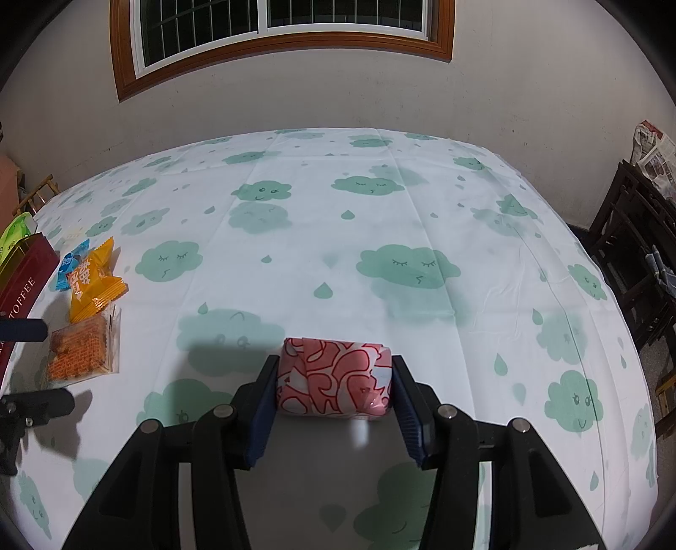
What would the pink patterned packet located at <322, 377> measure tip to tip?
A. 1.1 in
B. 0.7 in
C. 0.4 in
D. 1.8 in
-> D. 1.8 in
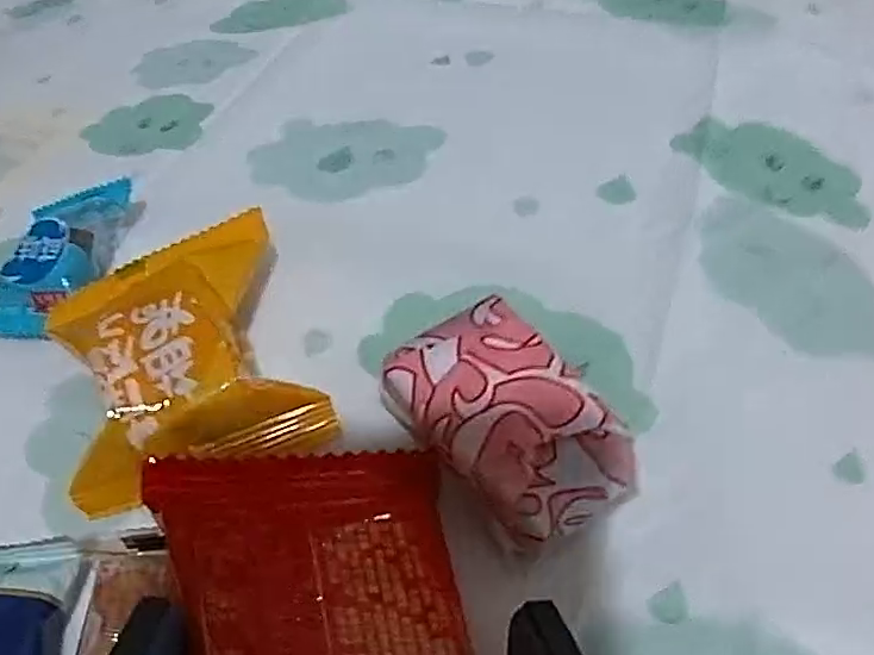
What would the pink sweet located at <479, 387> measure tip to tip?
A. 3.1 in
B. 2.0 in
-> B. 2.0 in
